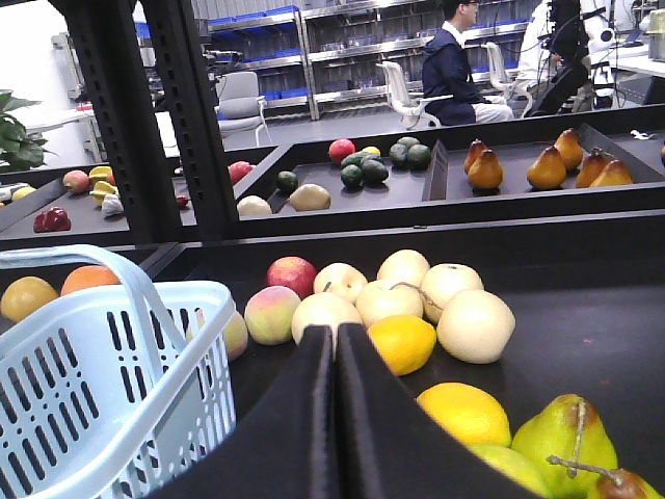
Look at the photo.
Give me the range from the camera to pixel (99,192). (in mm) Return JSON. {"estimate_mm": 1484}
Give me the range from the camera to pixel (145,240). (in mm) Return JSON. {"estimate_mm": 935}
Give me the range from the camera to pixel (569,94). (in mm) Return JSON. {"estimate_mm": 2330}
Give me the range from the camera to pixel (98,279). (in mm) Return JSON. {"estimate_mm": 779}
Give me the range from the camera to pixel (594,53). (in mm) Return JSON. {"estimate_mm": 2065}
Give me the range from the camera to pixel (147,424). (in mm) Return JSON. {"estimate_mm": 337}
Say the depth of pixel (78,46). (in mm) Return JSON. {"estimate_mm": 818}
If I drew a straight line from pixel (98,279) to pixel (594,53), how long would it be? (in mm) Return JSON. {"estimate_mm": 2058}
